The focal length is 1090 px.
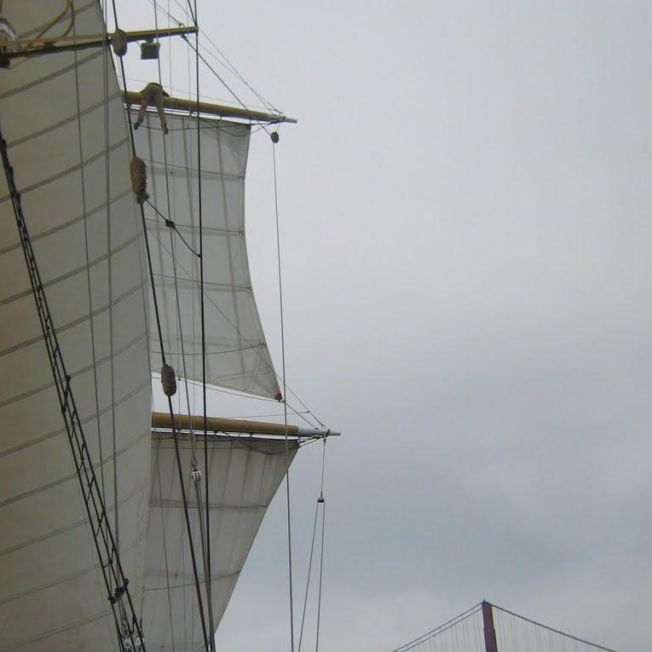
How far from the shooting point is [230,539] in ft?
96.0

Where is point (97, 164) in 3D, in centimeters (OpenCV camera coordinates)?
(-183, -129, 879)

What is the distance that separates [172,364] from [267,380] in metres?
2.71

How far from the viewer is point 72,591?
8271mm

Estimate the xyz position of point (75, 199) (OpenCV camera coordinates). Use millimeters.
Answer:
(-1989, -996, 8677)

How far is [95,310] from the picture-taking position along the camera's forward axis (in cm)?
870

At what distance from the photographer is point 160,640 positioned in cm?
2701

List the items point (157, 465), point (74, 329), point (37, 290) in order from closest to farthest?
point (37, 290) → point (74, 329) → point (157, 465)

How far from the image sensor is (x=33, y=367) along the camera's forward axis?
8505 mm

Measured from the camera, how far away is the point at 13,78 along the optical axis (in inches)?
355

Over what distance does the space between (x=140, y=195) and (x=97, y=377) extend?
1.50 meters

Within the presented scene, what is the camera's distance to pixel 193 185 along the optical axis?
28631 mm

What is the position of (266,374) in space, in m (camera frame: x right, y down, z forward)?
(-1.67, 1.36, 30.39)

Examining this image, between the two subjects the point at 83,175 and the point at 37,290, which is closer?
the point at 37,290

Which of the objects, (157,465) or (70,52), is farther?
(157,465)

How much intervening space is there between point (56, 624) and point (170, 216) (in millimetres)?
20554

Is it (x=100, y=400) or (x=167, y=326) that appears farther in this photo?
(x=167, y=326)

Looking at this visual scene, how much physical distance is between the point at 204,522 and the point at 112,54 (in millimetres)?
4341

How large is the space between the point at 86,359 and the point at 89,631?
7.04ft

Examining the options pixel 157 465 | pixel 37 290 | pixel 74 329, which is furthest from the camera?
pixel 157 465

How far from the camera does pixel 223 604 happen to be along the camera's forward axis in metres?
28.8

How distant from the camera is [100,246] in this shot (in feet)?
28.4

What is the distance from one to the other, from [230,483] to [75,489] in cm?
2131
